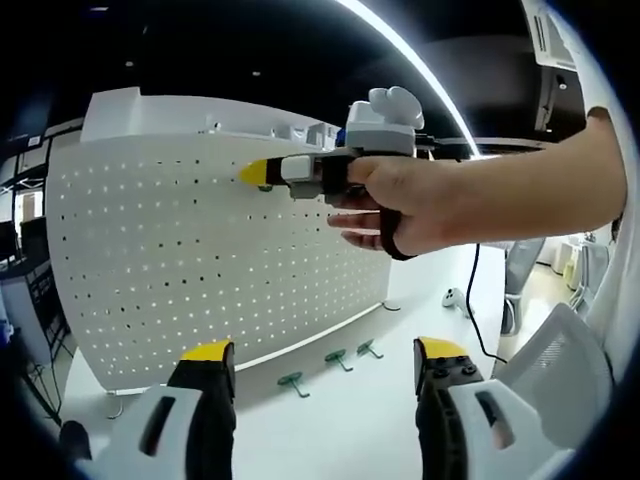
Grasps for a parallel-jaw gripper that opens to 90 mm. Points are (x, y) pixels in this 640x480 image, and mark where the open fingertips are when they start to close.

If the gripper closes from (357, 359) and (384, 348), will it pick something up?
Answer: No

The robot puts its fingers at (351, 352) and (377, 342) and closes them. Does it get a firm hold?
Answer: Yes

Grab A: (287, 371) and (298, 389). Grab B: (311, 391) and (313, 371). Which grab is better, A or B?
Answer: A

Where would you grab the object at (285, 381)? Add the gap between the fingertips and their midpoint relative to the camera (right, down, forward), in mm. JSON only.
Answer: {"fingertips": [[286, 370], [298, 391]], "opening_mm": 54, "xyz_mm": [-49, 221, 290]}

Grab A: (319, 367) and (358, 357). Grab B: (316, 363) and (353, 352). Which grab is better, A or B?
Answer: B

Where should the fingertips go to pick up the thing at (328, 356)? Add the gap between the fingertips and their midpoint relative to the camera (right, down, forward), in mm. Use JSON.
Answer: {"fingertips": [[318, 362], [352, 353]], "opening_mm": 70, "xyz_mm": [25, 210, 350]}

